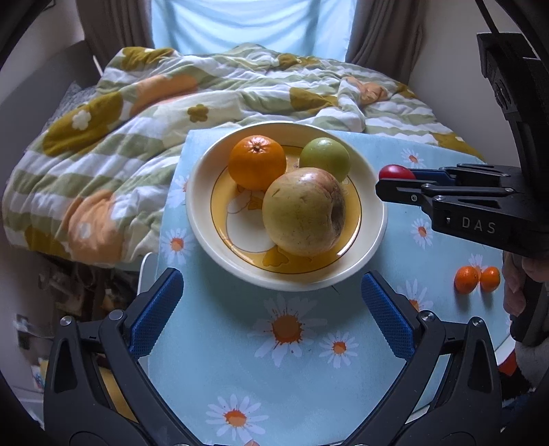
- Tap the orange at (256, 158) on its left side, camera view. Does the orange at (256, 158) end up closer or farther, relative to the tomato at (393, 171)?
- Closer.
- True or false: the bowl at (225, 220) is not larger than the apple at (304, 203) in real life?
- False.
- If each had a box made to fit it snugly and you swapped their boxes, which would not fit in its new box, the apple or the bowl at (225, 220)?
- The bowl.
- Held up as a printed transparency and seen from its printed side, which side of the apple would the tomato at (393, 171) be on, right or left?
- Right.
